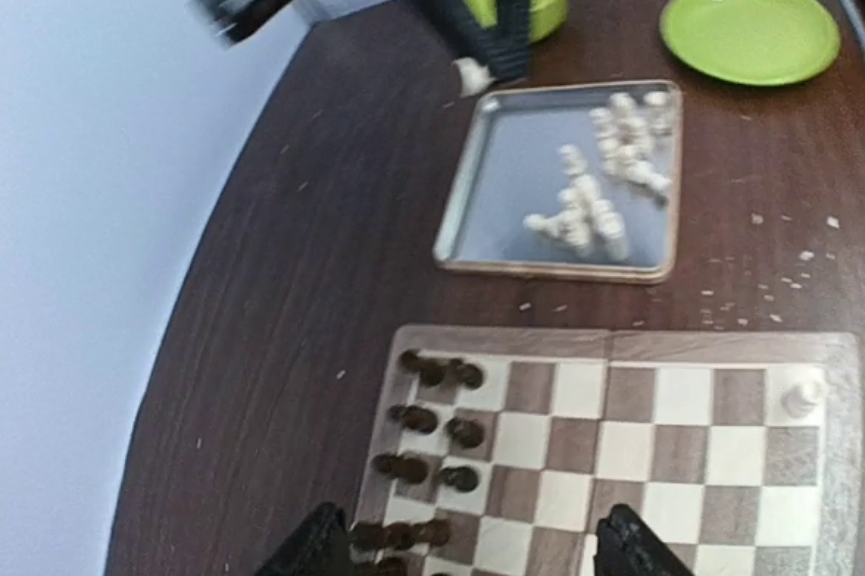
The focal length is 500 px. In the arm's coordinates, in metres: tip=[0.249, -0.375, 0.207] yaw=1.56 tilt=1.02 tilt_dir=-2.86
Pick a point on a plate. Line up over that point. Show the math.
Plate: pixel (753, 31)
Where the gripper would land: (619, 529)
Gap right in the image ≈ 0.180 m
Gap up in the image ≈ 0.352 m
Image right, in the arm's axes = (cos(yaw), sin(yaw)) = (cos(1.56), sin(1.56)) = (0.011, 1.000)
Image up, in the arm's axes = (-sin(yaw), cos(yaw)) = (-1.000, 0.011)
Move = gap right × image right + gap up × image up = 0.180 × (0.011, 1.000) + 0.352 × (-1.000, 0.011) = (-0.350, 0.184) m
Target = tip + move = (0.249, -0.375) + (-0.350, 0.184) = (-0.101, -0.191) m
Distance to move = √((-0.350)² + 0.184²) = 0.395 m
Already lined up (within 0.02 m)? 0.395 ≥ 0.02, so no
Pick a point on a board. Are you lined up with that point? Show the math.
Board: pixel (668, 425)
Where the gripper would land: (619, 529)
Gap right in the image ≈ 0.033 m
Gap up in the image ≈ 0.051 m
Image right, in the arm's axes = (cos(yaw), sin(yaw)) = (cos(1.56), sin(1.56)) = (0.011, 1.000)
Image up, in the arm's axes = (-sin(yaw), cos(yaw)) = (-1.000, 0.011)
Move = gap right × image right + gap up × image up = 0.033 × (0.011, 1.000) + 0.051 × (-1.000, 0.011) = (-0.051, 0.034) m
Target = tip + move = (0.249, -0.375) + (-0.051, 0.034) = (0.198, -0.341) m
Distance to move = √((-0.051)² + 0.034²) = 0.061 m
Lined up (within 0.02 m)? 0.061 ≥ 0.02, so no
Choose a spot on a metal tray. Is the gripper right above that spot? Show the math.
Metal tray: pixel (508, 178)
Where the gripper would land: (619, 529)
Gap right in the image ≈ -0.056 m
Gap up in the image ≈ 0.258 m
Image right, in the arm's axes = (cos(yaw), sin(yaw)) = (cos(1.56), sin(1.56)) = (0.011, 1.000)
Image up, in the arm's axes = (-sin(yaw), cos(yaw)) = (-1.000, 0.011)
Move = gap right × image right + gap up × image up = -0.056 × (0.011, 1.000) + 0.258 × (-1.000, 0.011) = (-0.259, -0.053) m
Target = tip + move = (0.249, -0.375) + (-0.259, -0.053) = (-0.010, -0.428) m
Distance to move = √((-0.259)² + (-0.053)²) = 0.264 m
Lined up (within 0.02 m)? 0.264 ≥ 0.02, so no
